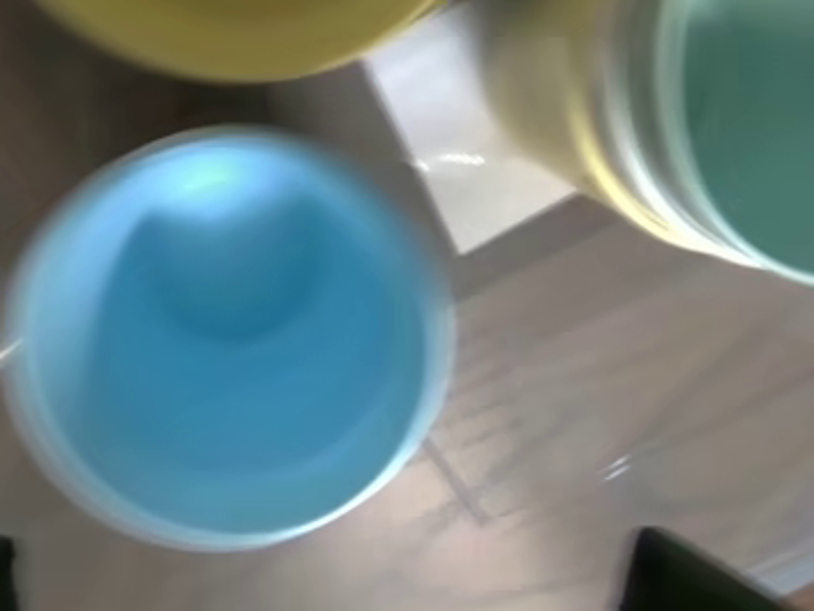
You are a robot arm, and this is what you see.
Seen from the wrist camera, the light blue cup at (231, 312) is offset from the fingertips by 2.2 cm to the left.
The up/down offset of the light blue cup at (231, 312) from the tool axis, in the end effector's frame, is 3.2 cm down.
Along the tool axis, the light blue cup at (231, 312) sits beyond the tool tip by 13.7 cm.
